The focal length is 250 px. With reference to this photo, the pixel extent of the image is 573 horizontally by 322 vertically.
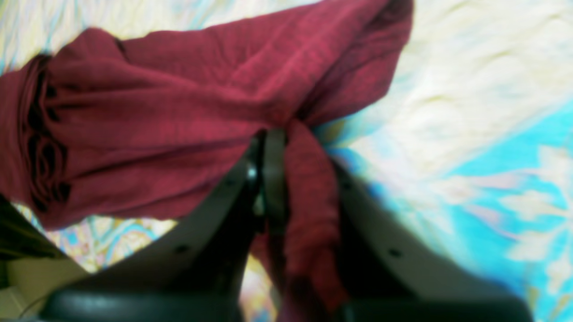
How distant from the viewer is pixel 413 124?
0.11 metres

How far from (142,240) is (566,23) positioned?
0.25 m

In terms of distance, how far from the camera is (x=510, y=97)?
0.10m

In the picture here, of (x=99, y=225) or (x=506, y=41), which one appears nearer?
(x=506, y=41)

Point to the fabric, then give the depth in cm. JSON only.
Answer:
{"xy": [179, 125], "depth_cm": 15.1}

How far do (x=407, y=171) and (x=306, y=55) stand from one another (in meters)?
0.07

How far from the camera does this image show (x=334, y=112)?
116mm

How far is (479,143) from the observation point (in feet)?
0.33

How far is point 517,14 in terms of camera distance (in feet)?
0.31

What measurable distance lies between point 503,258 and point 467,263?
0.041ft

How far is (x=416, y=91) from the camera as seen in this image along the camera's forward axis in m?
0.11

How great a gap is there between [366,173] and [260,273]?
0.08 m

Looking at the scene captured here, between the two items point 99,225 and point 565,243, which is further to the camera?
point 99,225

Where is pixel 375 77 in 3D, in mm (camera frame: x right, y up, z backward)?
(40, 37, -108)

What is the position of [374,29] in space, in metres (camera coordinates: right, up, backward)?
(0.038, 0.057, -0.106)

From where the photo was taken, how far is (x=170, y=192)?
0.15 meters

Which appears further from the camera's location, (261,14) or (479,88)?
(261,14)

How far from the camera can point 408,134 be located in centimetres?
11.1
